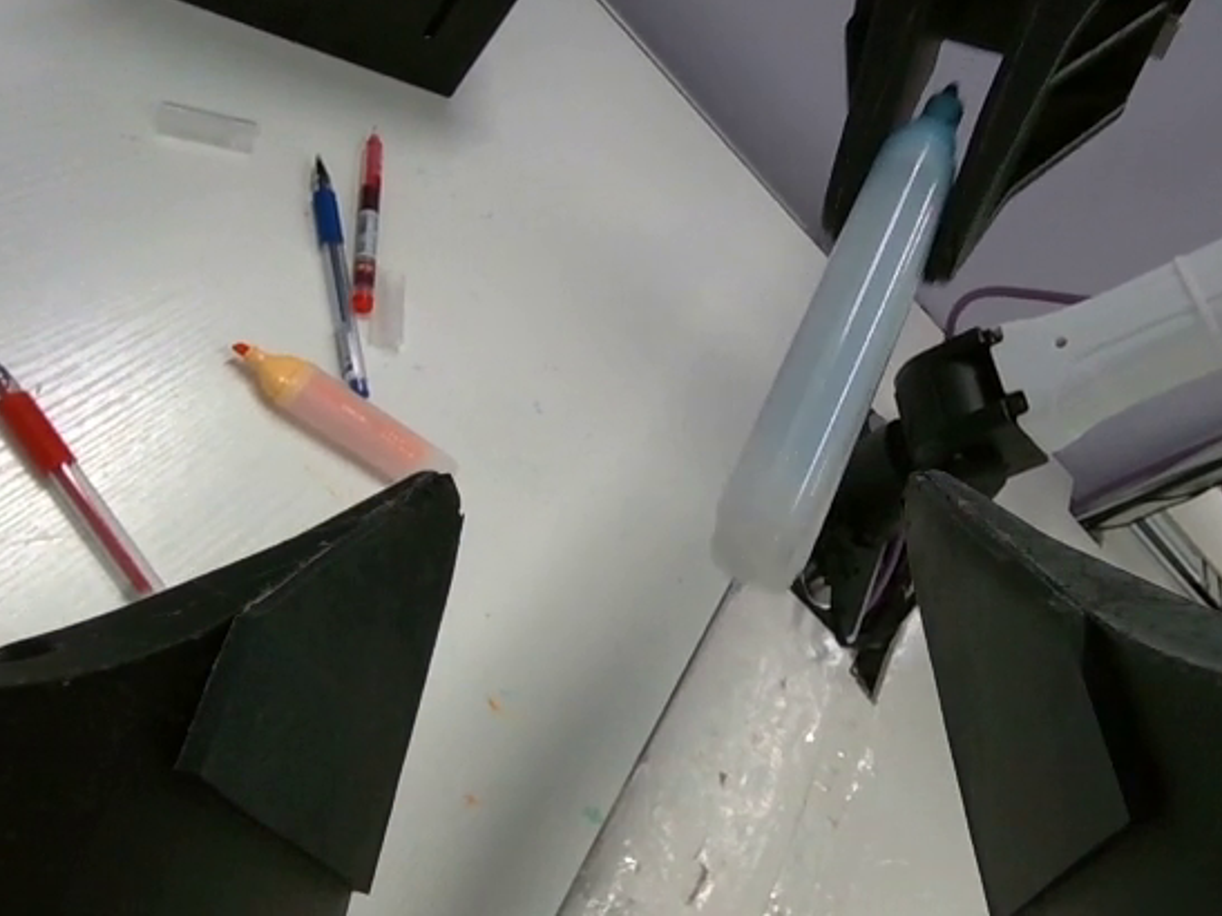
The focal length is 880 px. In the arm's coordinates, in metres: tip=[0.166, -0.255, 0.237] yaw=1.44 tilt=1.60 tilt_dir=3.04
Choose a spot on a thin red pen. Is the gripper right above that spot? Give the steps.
Thin red pen: pixel (18, 412)
Going straight down, the gripper lands at: (678, 487)
Gap right in the picture ≈ -0.116 m
Gap up in the picture ≈ 0.102 m
Picture right, in the arm's axes = (cos(yaw), sin(yaw)) = (cos(1.44), sin(1.44)) = (0.130, 0.991)
Picture up, in the arm's axes = (-sin(yaw), cos(yaw)) = (-0.991, 0.130)
Move = gap right · picture right + gap up · picture up = -0.116 · (0.130, 0.991) + 0.102 · (-0.991, 0.130) = (-0.116, -0.102) m
Target = tip + move = (0.166, -0.255) + (-0.116, -0.102) = (0.050, -0.357) m
Length of the move = √((-0.116)² + (-0.102)²) = 0.154 m
Lined up (within 0.02 m)? 0.154 ≥ 0.02, so no
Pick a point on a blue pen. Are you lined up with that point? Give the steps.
Blue pen: pixel (327, 206)
Going straight down, the gripper lands at: (678, 487)
Gap right in the picture ≈ -0.058 m
Gap up in the picture ≈ 0.258 m
Picture right, in the arm's axes = (cos(yaw), sin(yaw)) = (cos(1.44), sin(1.44)) = (0.130, 0.991)
Picture up, in the arm's axes = (-sin(yaw), cos(yaw)) = (-0.991, 0.130)
Move = gap right · picture right + gap up · picture up = -0.058 · (0.130, 0.991) + 0.258 · (-0.991, 0.130) = (-0.263, -0.024) m
Target = tip + move = (0.166, -0.255) + (-0.263, -0.024) = (-0.097, -0.279) m
Length of the move = √((-0.263)² + (-0.024)²) = 0.264 m
Lined up (within 0.02 m)? 0.264 ≥ 0.02, so no
